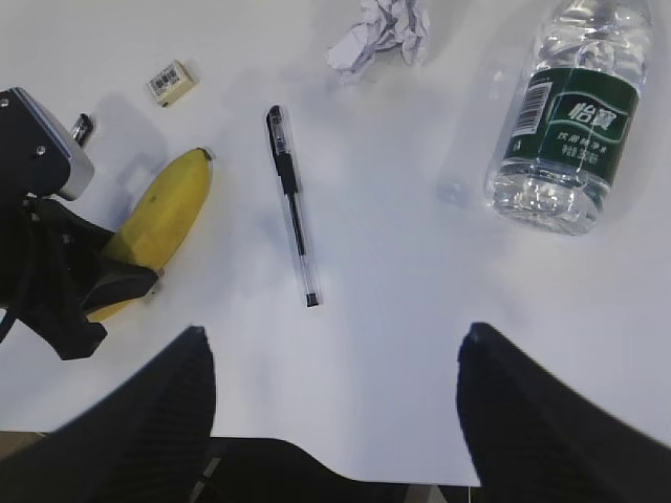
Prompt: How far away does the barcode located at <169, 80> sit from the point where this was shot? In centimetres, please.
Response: Somewhere near 40.7 centimetres.

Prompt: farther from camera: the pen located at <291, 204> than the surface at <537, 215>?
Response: Yes

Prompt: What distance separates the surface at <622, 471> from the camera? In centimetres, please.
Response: The surface at <622, 471> sits about 6.5 centimetres away.

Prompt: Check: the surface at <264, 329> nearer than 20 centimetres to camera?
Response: No

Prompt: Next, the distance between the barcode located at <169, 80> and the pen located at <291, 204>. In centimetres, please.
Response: It comes to 14.4 centimetres.

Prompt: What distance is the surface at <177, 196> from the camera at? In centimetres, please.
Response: Somewhere near 36.7 centimetres.

